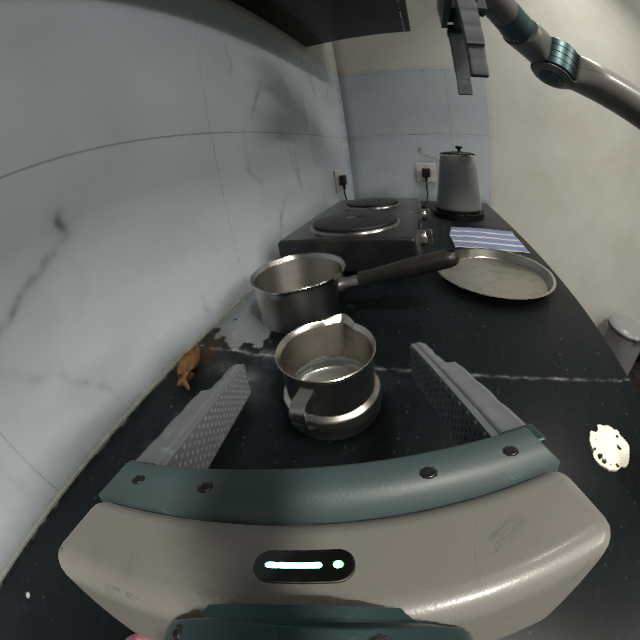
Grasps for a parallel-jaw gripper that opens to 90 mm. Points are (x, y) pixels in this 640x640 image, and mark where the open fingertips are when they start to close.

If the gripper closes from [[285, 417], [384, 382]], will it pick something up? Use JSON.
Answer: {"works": true}

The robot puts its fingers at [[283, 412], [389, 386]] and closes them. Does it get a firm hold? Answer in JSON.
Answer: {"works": true}

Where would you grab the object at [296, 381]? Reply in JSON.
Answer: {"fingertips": [[286, 417], [385, 386]]}

